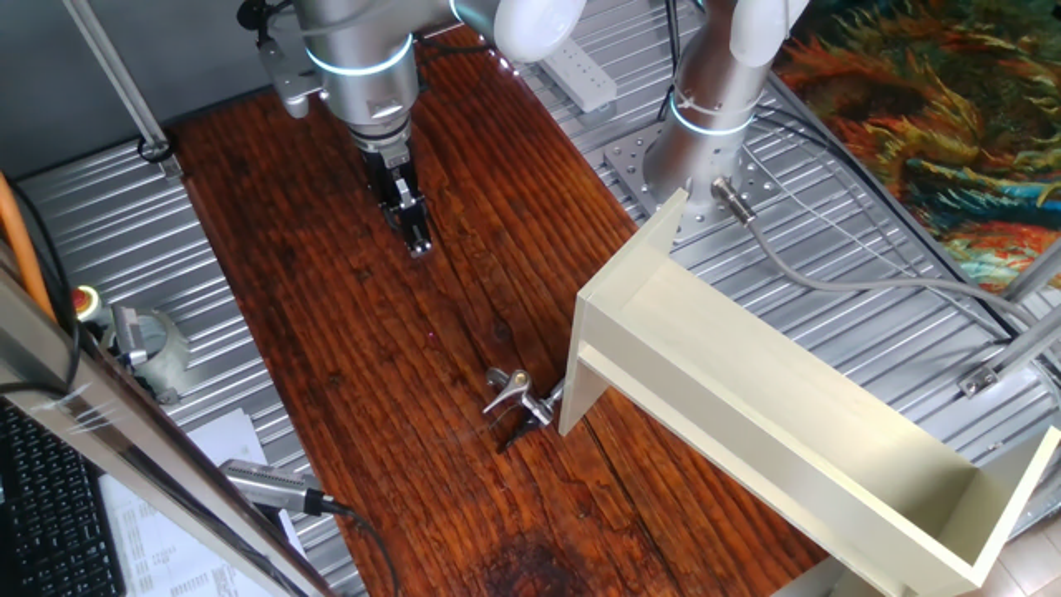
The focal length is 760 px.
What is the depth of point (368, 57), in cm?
69.3
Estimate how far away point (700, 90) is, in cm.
105.3
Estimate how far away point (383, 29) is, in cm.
67.7
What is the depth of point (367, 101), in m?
0.739
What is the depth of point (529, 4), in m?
0.630
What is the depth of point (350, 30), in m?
0.662
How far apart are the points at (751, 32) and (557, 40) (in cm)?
36.2
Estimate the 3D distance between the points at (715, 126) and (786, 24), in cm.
17.9
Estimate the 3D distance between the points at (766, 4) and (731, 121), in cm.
21.4
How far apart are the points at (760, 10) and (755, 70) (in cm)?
11.7
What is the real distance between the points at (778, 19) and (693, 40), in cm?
12.6
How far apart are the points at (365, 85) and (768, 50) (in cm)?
54.7
